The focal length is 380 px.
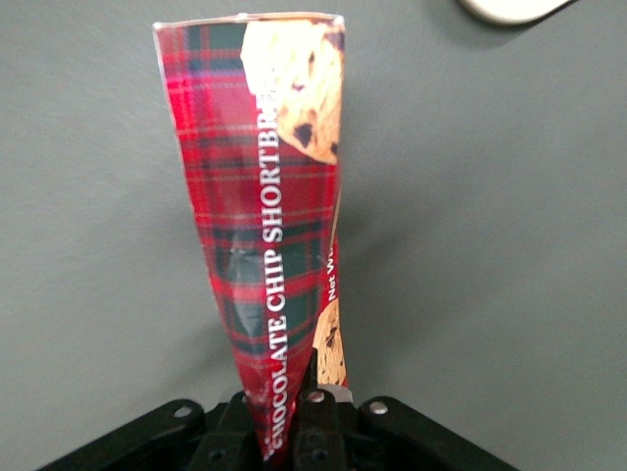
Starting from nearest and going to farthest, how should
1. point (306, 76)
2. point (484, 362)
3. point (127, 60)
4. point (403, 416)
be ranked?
point (306, 76) → point (403, 416) → point (127, 60) → point (484, 362)

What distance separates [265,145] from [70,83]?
0.139 meters

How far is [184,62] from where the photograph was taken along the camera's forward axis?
0.076m

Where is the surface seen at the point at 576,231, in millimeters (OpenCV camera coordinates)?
(142, -5, 206)

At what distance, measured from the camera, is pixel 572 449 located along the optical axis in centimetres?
24.2

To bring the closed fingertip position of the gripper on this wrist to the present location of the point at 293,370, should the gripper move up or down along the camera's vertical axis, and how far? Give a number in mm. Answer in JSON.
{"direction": "up", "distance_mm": 20}

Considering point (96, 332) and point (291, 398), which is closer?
point (291, 398)

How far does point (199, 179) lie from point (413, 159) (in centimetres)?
13.2

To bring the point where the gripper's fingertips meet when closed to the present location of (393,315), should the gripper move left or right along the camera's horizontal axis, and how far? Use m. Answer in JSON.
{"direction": "right", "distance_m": 0.054}

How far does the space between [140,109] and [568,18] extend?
205 millimetres

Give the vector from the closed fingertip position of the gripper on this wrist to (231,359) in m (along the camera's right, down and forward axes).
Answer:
(-0.034, 0.012, 0.041)

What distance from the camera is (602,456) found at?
0.246 m

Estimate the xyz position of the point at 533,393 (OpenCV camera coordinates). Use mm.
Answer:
(132, 93, 229)

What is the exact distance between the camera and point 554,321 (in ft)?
0.717

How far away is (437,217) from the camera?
0.197 m

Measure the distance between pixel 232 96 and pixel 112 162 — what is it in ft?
0.412

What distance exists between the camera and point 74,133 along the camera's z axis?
17.1 centimetres

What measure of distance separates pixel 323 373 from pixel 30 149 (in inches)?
6.51

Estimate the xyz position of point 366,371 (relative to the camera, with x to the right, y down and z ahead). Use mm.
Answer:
(28, 74, 214)

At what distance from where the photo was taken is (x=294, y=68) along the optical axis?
77 mm

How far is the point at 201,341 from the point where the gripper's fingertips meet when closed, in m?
0.061

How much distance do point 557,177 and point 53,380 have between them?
28.4 centimetres

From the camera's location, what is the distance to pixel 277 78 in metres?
0.077

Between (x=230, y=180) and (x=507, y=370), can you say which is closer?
(x=230, y=180)

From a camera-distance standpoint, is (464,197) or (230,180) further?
(464,197)

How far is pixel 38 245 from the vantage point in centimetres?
18.1

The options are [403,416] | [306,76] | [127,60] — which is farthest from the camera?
[127,60]
